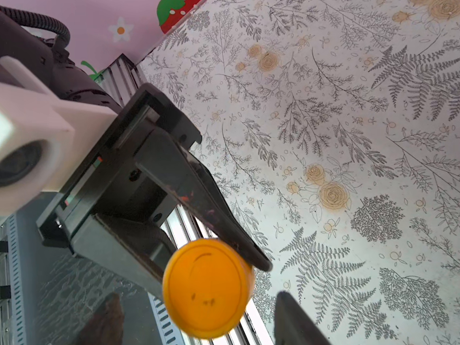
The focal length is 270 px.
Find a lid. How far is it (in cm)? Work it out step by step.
Position in the image: (207, 288)
Endpoints: (167, 263), (243, 313)
Size in the image = √((243 − 167)² + (313 − 263)²) = 91 px
Actual size ≈ 3.3 cm
Distance from the camera = focal length × actual size ÷ size in the image = 270 × 3.3 ÷ 91 = 9.8 cm
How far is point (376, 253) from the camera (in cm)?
35.1
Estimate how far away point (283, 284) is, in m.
0.392
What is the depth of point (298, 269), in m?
0.388
